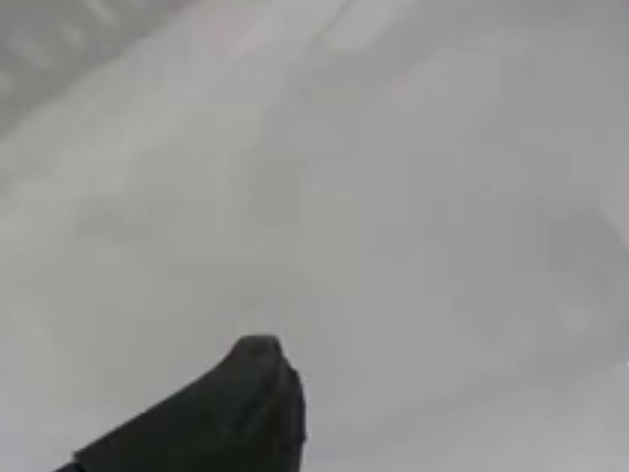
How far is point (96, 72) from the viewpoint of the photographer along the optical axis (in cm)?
34.5

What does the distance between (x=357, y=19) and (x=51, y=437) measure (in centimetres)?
23.0

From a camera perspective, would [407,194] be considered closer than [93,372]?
No

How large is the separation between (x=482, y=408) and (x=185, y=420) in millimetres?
320

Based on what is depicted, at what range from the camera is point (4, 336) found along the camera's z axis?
0.295 metres

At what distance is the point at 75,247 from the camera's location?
1.040ft

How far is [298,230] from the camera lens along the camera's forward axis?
1.213ft

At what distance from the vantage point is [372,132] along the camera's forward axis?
1.349 ft

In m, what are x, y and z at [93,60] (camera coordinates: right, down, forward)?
(-0.074, -0.061, 0.346)

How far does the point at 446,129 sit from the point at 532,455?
0.497ft

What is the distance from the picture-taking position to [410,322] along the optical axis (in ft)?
1.264

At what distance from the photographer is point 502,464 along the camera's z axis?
1.263 feet

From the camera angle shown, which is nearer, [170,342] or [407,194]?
[170,342]

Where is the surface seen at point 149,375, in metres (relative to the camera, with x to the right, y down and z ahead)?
(-0.050, 0.044, 0.315)

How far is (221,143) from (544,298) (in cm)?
17.0

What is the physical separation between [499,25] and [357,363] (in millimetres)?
222

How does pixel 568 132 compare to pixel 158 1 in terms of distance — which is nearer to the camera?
pixel 158 1

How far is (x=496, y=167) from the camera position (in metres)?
0.453

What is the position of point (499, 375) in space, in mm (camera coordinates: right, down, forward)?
(79, 59, 402)

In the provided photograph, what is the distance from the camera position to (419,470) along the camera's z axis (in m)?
0.360

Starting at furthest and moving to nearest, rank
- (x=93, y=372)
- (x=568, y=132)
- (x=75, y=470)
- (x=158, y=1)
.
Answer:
(x=568, y=132) > (x=158, y=1) > (x=93, y=372) > (x=75, y=470)

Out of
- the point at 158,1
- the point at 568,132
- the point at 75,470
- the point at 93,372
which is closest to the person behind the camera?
the point at 75,470

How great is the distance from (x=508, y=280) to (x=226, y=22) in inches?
6.52
